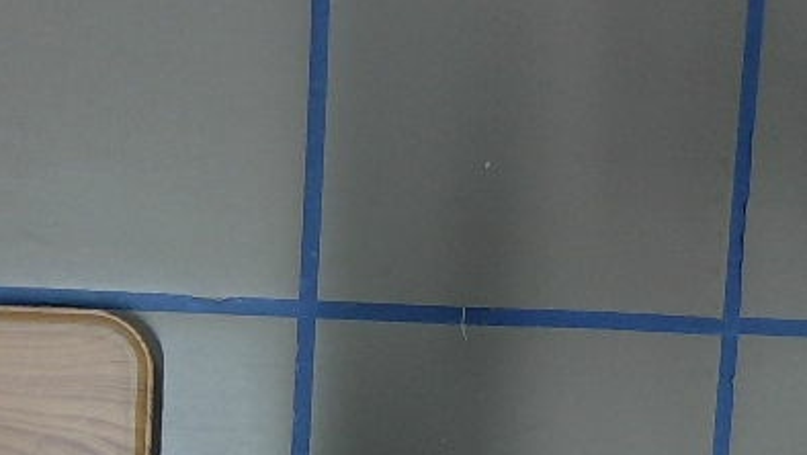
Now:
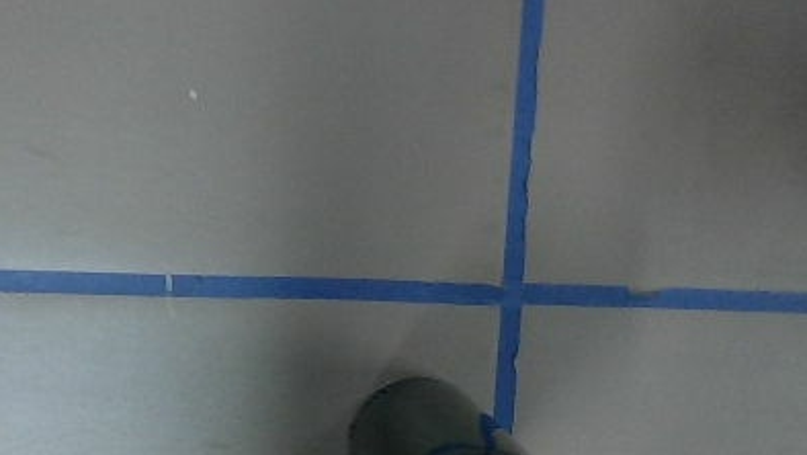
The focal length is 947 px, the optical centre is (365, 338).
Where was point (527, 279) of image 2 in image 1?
[742, 314]
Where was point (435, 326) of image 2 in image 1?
[669, 351]
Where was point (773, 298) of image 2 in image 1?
out of view
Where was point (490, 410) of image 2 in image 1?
[712, 420]
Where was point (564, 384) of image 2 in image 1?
[770, 398]
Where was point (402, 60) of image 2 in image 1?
[648, 142]
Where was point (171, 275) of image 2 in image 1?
[465, 308]
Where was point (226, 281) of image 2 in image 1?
[507, 313]
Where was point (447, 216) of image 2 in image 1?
[680, 263]
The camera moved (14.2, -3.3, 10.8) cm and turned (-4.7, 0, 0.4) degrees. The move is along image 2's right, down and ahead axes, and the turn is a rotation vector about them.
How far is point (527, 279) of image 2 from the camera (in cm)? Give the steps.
Same point in image 1: (742, 314)
Lens distortion: small
Corrected for the turn = (742, 314) rotated by (4.7, 0, -0.4) degrees = (744, 233)
Disparity in x = 744 - 527 = 217 px
Pixels from centre = 744 - 365 = 379 px
Depth = (focal length * move right - pixels from centre * move ahead) / disparity = (947 * 14.2 - 379 * 10.8) / 217 = (13447.4 - 4093.2) / 217 = 9354.2 / 217 = 43.1 cm
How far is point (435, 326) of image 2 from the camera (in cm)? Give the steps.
Same point in image 1: (669, 351)
Lens distortion: small
Corrected for the turn = (669, 351) rotated by (4.7, 0, -0.4) degrees = (670, 271)
Disparity in x = 670 - 435 = 235 px
Pixels from centre = 670 - 365 = 305 px
Depth = (focal length * move right - pixels from centre * move ahead) / disparity = (947 * 14.2 - 305 * 10.8) / 235 = (13447.4 - 3294) / 235 = 10153.4 / 235 = 43.2 cm
